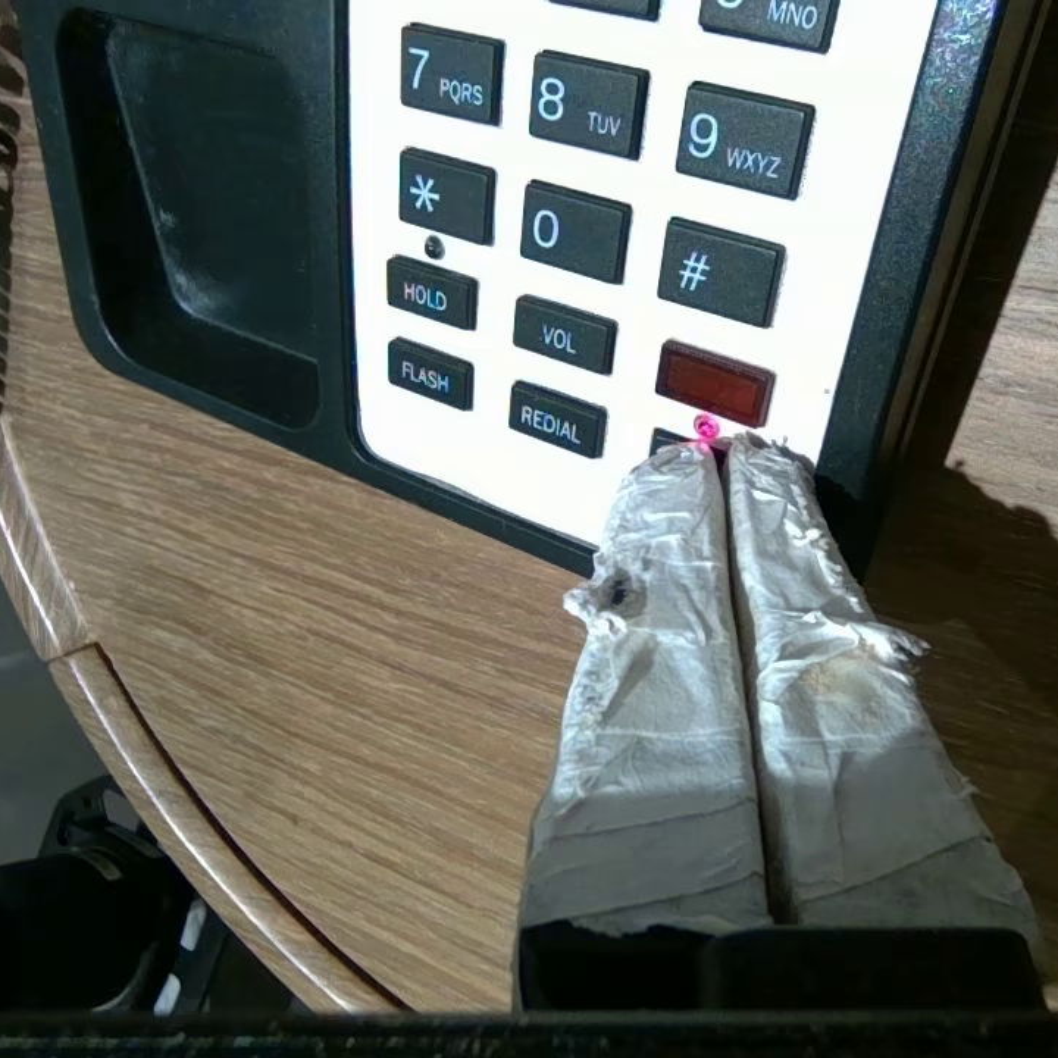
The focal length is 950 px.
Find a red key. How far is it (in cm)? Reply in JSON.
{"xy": [717, 384], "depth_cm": 11.4}
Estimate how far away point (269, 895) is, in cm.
25.3
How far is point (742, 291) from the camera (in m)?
0.11
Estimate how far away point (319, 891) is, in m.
0.24
